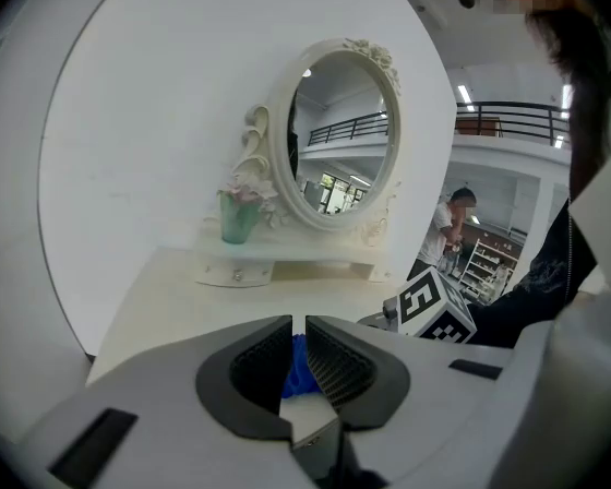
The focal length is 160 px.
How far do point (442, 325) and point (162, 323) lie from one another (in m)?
0.367

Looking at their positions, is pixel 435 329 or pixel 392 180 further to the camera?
pixel 392 180

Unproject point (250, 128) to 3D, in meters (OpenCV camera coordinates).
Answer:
(-0.130, -0.272, 0.323)

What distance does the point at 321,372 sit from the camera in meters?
0.092

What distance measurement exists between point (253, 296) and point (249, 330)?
283mm

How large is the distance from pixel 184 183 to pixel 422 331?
1.751ft

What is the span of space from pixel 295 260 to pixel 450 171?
167.47 inches

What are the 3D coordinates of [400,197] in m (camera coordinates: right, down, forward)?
(0.434, -0.211, 0.667)

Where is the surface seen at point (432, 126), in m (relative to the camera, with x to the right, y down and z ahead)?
(0.680, -0.619, 0.618)

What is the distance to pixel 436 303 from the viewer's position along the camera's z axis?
0.419ft

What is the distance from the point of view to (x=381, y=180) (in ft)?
1.971

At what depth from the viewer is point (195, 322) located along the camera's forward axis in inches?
9.16

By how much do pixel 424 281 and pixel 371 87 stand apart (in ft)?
2.254

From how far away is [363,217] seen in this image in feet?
1.977

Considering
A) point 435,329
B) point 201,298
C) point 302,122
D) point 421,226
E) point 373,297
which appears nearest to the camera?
point 435,329

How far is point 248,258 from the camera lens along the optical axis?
1.058ft

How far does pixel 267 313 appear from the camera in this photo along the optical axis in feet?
1.031

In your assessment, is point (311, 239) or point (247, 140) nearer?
point (247, 140)

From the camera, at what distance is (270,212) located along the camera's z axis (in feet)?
1.446

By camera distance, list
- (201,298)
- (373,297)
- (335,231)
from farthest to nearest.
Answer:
(335,231), (373,297), (201,298)

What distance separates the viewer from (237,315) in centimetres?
28.2

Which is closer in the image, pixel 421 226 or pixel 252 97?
pixel 252 97

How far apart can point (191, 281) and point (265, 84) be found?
526mm
